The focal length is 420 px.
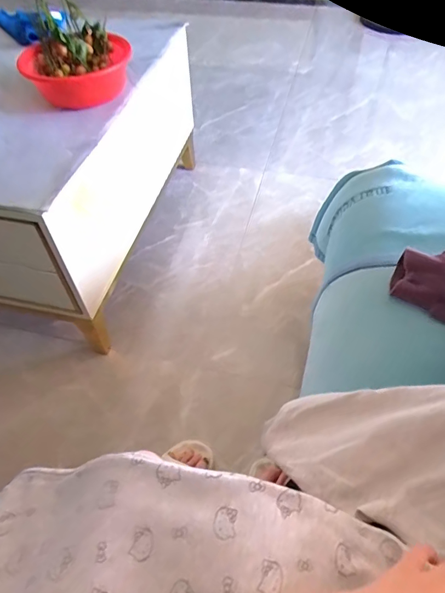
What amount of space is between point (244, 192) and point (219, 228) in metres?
0.194

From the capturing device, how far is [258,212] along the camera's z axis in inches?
53.04

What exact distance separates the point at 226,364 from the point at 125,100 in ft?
2.030

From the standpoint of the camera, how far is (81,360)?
1071mm

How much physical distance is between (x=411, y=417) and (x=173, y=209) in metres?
1.086

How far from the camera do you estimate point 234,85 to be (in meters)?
1.884

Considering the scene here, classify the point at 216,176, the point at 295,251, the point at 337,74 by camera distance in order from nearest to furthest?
the point at 295,251 → the point at 216,176 → the point at 337,74

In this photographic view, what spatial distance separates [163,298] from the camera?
3.968 ft

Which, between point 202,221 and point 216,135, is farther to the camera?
point 216,135

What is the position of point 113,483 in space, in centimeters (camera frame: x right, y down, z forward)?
(-10.0, 17.0, 38.6)

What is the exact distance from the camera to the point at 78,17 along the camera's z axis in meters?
0.924

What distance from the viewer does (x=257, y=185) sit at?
1.420m

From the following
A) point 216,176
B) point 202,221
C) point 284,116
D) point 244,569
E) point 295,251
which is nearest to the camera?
point 244,569

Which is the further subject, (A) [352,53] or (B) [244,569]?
(A) [352,53]

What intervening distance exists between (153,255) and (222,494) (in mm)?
946

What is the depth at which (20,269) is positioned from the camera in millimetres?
1275

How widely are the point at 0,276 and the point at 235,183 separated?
0.799m

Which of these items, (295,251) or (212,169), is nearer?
(295,251)

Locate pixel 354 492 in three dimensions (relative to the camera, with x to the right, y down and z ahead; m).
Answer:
(0.143, 0.212, 0.456)

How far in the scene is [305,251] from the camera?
120.5 cm

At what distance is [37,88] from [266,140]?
904 millimetres

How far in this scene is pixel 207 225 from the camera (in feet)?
4.312

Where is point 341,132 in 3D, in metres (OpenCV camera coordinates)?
(0.465, -0.644, 1.660)
